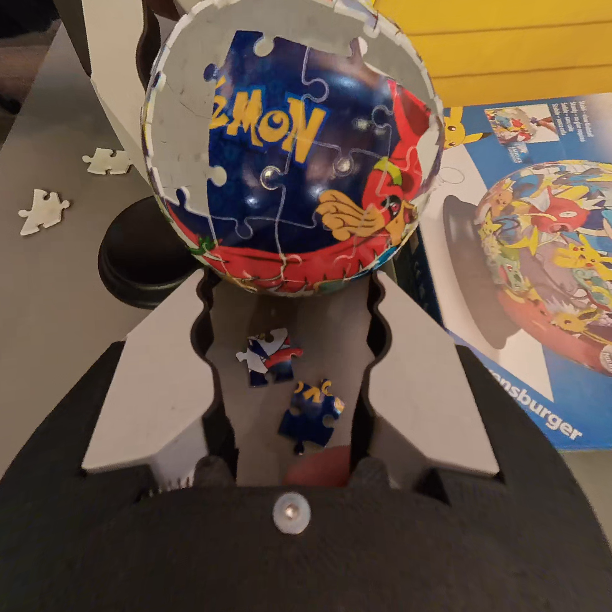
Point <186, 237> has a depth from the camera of 4.7 inches.
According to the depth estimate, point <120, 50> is 5.2 inches from the camera.
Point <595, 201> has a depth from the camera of 6.4 inches.
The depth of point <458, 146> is 7.1 inches.
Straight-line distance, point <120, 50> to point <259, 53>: 3.6 inches.
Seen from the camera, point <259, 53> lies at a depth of 3.5 inches.
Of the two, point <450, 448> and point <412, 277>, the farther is point <412, 277>.
